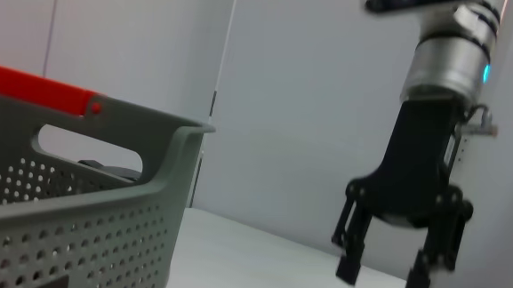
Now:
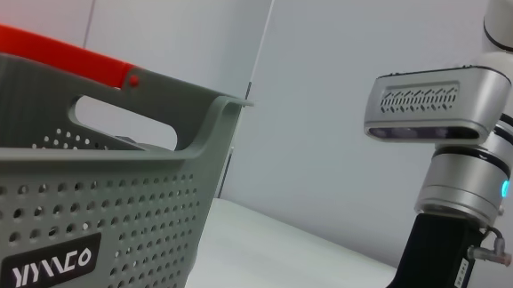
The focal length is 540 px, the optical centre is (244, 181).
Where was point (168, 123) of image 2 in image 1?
[133, 149]
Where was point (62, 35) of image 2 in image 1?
[22, 62]
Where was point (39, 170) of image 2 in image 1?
[2, 225]
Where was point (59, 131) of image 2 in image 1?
[23, 160]
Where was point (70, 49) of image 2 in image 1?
[30, 79]
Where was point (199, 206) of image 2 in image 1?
[167, 233]
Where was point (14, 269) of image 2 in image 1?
out of view
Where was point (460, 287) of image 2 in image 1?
moved
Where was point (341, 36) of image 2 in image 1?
[302, 43]
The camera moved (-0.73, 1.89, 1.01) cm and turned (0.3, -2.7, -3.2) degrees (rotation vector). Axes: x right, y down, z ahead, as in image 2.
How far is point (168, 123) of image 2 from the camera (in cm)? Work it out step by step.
In image 1: (133, 149)
Lens distortion: small
Corrected for the turn = (133, 149) rotated by (-0.3, 2.7, 3.2) degrees = (161, 147)
Parallax in y = 147 - 123 = 24 px
Pixels from centre = 147 - 181 = -34 px
Depth = (focal length · move down - pixels from centre · move ahead) / parallax = (540 · 1.89 - (-34) · 1.01) / 24 = (1020.6 - (-34.34)) / 24 = 1054.94 / 24 = 44.0 cm
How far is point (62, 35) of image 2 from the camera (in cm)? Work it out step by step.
In image 1: (22, 62)
Lens distortion: small
Corrected for the turn = (22, 62) rotated by (-0.3, 2.7, 3.2) degrees = (58, 56)
Parallax in y = 56 - 35 = 21 px
Pixels from centre = 56 - 181 = -125 px
Depth = (focal length · move down - pixels from centre · move ahead) / parallax = (540 · 1.89 - (-125) · 1.01) / 21 = (1020.6 - (-126.25)) / 21 = 1146.85 / 21 = 54.6 cm
